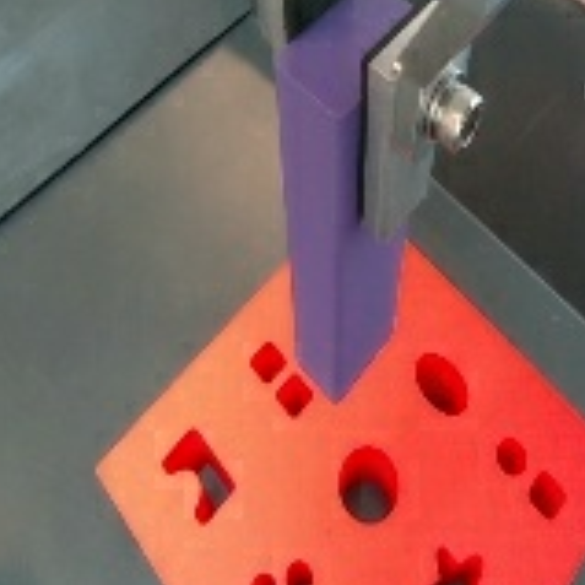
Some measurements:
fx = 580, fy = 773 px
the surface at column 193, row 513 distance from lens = 34cm
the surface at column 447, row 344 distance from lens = 37cm
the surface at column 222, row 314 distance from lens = 45cm
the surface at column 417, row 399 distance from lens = 36cm
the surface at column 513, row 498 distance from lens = 33cm
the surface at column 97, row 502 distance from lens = 39cm
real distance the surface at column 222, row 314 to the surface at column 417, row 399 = 16cm
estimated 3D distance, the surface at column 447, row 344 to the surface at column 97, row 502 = 25cm
